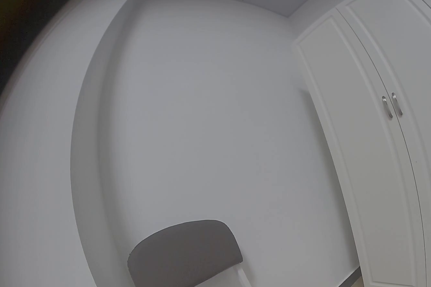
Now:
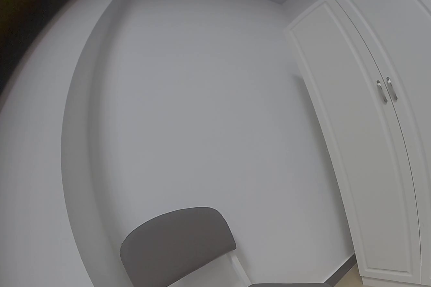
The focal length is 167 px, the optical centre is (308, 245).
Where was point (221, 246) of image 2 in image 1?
[228, 258]
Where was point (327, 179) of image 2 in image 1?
[332, 194]
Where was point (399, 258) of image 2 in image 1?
[405, 272]
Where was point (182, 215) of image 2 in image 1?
[190, 228]
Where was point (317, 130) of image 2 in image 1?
[323, 145]
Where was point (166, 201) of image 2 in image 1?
[175, 212]
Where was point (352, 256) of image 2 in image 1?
[357, 270]
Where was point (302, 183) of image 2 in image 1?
[308, 197]
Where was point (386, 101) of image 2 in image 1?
[392, 117]
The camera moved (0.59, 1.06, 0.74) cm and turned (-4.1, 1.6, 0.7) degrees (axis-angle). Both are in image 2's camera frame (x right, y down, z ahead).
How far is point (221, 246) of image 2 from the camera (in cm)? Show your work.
In image 1: (228, 258)
Lens distortion: too large to triangulate
Depth ~ 56.9 cm
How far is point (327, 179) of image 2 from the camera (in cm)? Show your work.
In image 1: (332, 194)
Lens distortion: small
With the camera's turn undone = (332, 194) rotated by (4.1, -1.6, -0.7) degrees = (327, 181)
Disparity in y = 181 - 179 = 2 px, too small to triangulate
Depth ~ 117.1 cm
